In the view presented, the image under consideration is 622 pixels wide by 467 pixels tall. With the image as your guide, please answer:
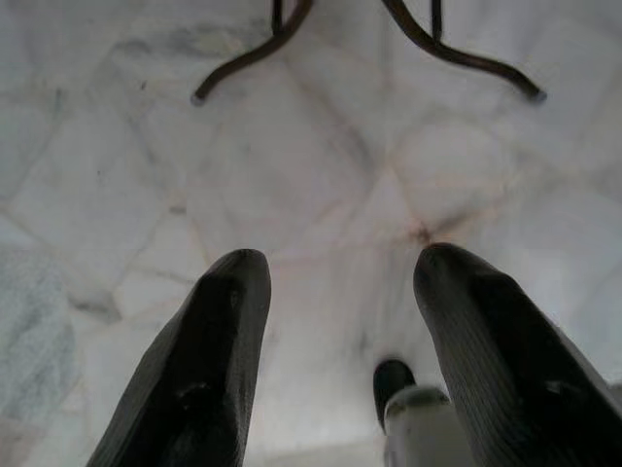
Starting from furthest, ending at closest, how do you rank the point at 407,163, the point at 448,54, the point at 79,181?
the point at 79,181 > the point at 407,163 > the point at 448,54

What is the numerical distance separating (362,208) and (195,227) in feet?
1.07

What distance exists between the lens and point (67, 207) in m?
0.83

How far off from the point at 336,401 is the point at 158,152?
0.60 meters

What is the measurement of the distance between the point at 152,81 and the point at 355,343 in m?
0.69

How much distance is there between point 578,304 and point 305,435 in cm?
50.6

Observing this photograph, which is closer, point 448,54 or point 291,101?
point 448,54

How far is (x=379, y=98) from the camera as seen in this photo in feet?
2.50

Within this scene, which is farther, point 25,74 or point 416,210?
point 25,74

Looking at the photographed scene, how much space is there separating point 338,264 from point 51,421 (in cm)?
62.8

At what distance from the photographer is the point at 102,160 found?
837 mm

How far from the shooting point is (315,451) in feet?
2.17

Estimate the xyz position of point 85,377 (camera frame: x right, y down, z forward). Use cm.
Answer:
(-43.7, 27.6, 74.8)

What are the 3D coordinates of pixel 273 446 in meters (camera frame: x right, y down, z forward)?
(-0.067, 0.365, 0.671)

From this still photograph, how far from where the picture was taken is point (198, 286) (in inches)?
3.06

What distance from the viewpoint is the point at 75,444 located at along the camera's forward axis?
28.92 inches

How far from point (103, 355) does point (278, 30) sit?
679 millimetres

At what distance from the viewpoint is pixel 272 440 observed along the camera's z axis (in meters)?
0.67

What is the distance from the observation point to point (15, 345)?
783mm

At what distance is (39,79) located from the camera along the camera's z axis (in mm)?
873

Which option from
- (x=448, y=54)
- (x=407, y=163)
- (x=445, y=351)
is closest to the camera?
(x=445, y=351)

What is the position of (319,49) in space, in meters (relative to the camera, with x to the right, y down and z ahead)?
(0.014, -0.390, 0.820)

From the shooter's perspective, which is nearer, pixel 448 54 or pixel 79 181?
pixel 448 54
